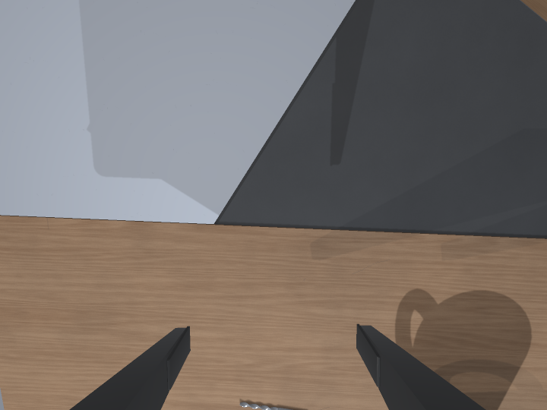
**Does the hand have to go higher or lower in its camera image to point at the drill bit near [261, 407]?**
down

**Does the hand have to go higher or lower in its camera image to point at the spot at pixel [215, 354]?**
down

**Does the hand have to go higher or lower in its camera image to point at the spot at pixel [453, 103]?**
up

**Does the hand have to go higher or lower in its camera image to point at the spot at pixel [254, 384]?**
down

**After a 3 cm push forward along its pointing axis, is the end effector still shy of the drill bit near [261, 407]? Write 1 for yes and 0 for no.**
1

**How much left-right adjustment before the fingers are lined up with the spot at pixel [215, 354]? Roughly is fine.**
4 cm to the left

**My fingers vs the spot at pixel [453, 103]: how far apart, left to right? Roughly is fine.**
11 cm to the right

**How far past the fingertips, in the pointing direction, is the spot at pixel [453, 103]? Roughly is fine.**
approx. 5 cm

